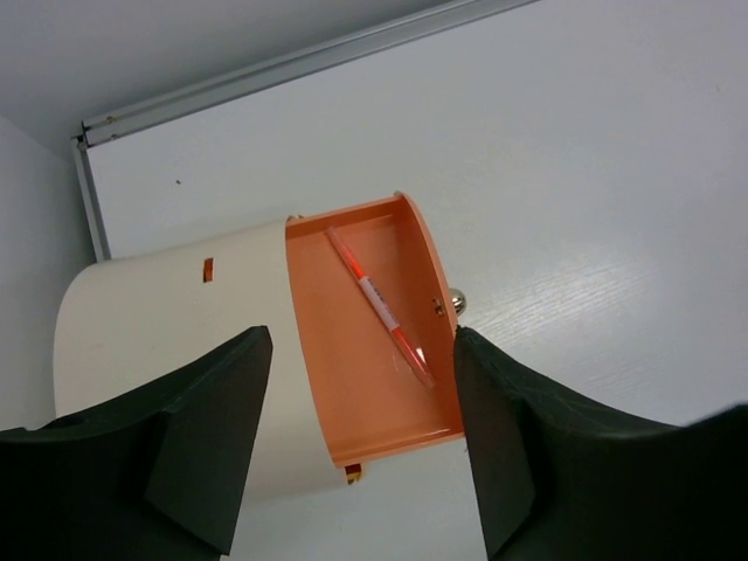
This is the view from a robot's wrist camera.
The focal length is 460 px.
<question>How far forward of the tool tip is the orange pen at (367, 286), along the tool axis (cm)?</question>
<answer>roughly 14.6 cm</answer>
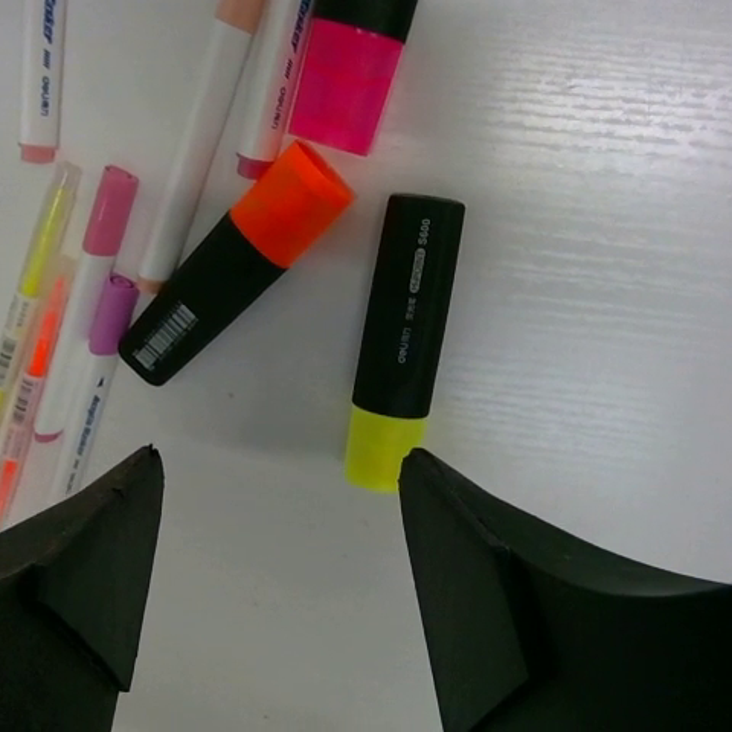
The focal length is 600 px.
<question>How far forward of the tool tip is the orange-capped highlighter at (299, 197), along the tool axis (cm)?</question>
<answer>roughly 8.0 cm</answer>
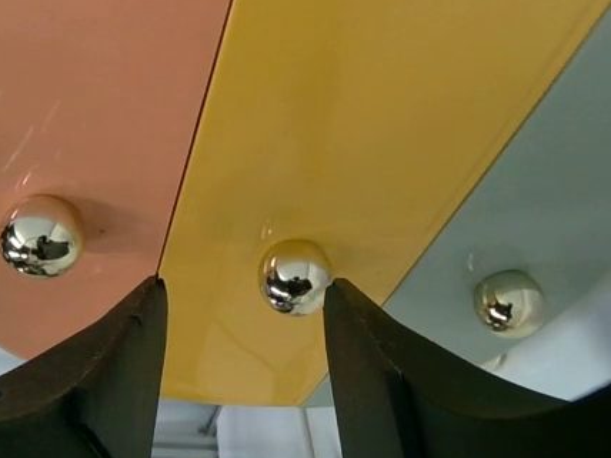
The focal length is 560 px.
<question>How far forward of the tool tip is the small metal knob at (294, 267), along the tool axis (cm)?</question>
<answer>roughly 1.2 cm</answer>
